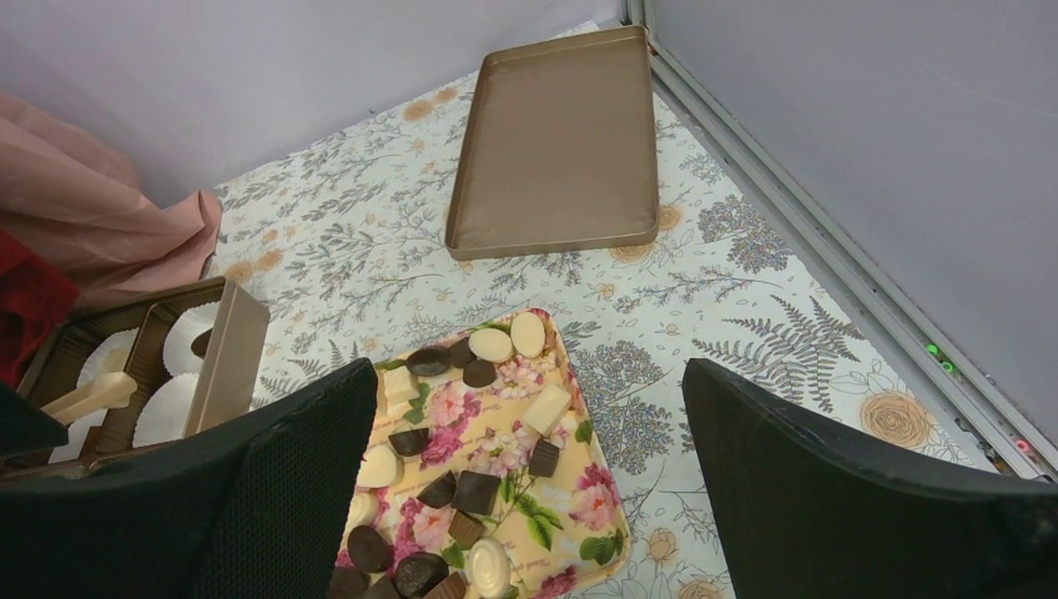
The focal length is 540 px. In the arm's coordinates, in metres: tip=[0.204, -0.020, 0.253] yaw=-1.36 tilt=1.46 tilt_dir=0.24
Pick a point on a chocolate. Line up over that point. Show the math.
Chocolate: pixel (438, 492)
Going straight down, the gripper lands at: (621, 534)
Gap right in the image ≈ -0.123 m
Gap up in the image ≈ 0.031 m
Image right, in the arm's axes = (cos(yaw), sin(yaw)) = (cos(-1.36), sin(-1.36)) = (0.209, -0.978)
Image up, in the arm's axes = (-sin(yaw), cos(yaw)) = (0.978, 0.209)
Move = gap right · image right + gap up · image up = -0.123 · (0.209, -0.978) + 0.031 · (0.978, 0.209) = (0.005, 0.127) m
Goal = tip + move = (0.204, -0.020) + (0.005, 0.127) = (0.209, 0.107) m
Length of the move = √(0.005² + 0.127²) = 0.127 m
Lined up already (within 0.02 m)? 0.127 ≥ 0.02, so no
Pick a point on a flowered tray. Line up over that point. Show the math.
Flowered tray: pixel (557, 523)
Going straight down, the gripper lands at: (621, 534)
Gap right in the image ≈ -0.044 m
Gap up in the image ≈ 0.011 m
Image right, in the arm's axes = (cos(yaw), sin(yaw)) = (cos(-1.36), sin(-1.36)) = (0.209, -0.978)
Image up, in the arm's axes = (-sin(yaw), cos(yaw)) = (0.978, 0.209)
Move = gap right · image right + gap up · image up = -0.044 · (0.209, -0.978) + 0.011 · (0.978, 0.209) = (0.002, 0.045) m
Goal = tip + move = (0.204, -0.020) + (0.002, 0.045) = (0.206, 0.025) m
Length of the move = √(0.002² + 0.045²) = 0.045 m
Lined up already (within 0.02 m)? 0.045 ≥ 0.02, so no
